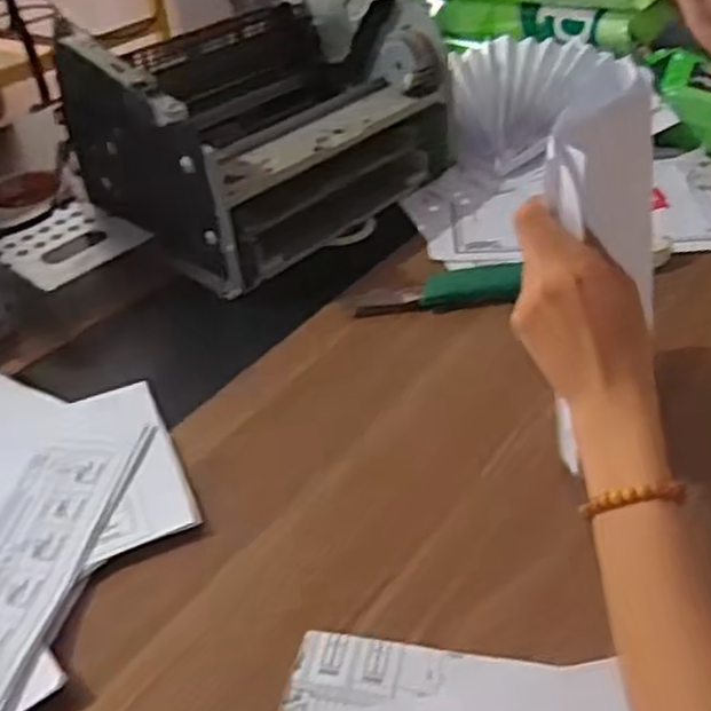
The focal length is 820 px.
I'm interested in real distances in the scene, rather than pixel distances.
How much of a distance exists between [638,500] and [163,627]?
0.852 ft

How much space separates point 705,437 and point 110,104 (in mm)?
574

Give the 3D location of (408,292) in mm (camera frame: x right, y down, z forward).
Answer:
(45, -53, 690)

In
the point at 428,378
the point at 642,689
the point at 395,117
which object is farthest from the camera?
the point at 395,117

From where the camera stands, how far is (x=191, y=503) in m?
0.517

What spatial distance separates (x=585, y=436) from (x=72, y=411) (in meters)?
0.360

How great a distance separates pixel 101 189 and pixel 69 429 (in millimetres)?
269

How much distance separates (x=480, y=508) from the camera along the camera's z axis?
1.627ft

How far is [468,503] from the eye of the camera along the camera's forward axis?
501mm

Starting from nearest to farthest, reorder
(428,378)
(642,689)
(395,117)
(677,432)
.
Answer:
(642,689), (428,378), (677,432), (395,117)

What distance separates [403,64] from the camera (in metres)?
0.796

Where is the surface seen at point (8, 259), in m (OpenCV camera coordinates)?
(-0.289, -0.081, 0.708)

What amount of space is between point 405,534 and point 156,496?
0.157m

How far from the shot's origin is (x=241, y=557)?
1.607 ft

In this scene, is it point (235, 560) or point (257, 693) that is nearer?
point (257, 693)

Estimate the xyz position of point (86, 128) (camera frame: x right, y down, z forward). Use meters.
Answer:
(-0.233, -0.198, 0.730)

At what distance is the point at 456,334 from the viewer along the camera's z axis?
24.52 inches

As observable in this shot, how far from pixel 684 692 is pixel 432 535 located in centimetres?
18.2

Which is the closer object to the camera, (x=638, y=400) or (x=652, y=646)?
(x=652, y=646)

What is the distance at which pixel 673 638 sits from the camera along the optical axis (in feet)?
1.139

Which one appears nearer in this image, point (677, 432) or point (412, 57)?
point (677, 432)

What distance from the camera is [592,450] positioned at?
404 mm

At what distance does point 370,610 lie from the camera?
0.461 m
